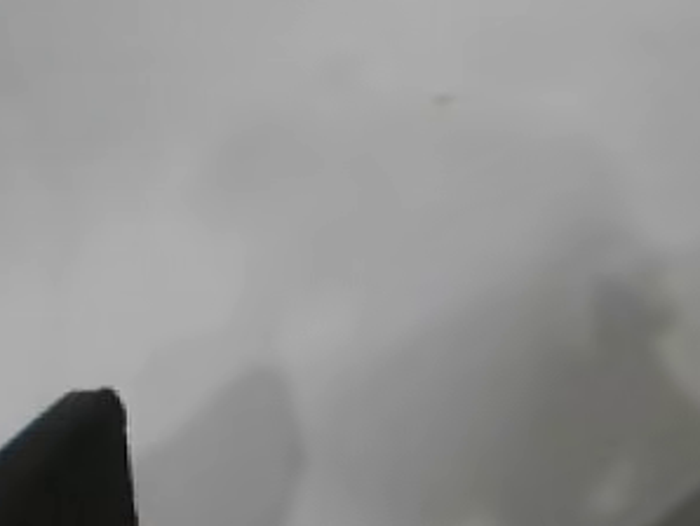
From this vantage point, how far off is the spot at (513, 379)? [inches] Approximately 10.4in
Is distance camera to the spot at (325, 29) smaller than 20in? Yes
Estimate depth: the spot at (384, 266). [inches] Approximately 10.1in
need distance the spot at (1, 381) to the spot at (513, 379)
[inches] Approximately 4.2in
How far from the camera would you say the spot at (456, 419) is? [inches] Approximately 10.1in
As seen in the photo, which lies farther from the camera: the spot at (543, 212) or the spot at (10, 92)? The spot at (543, 212)
distance camera the spot at (1, 381)
[inches] Approximately 8.8in
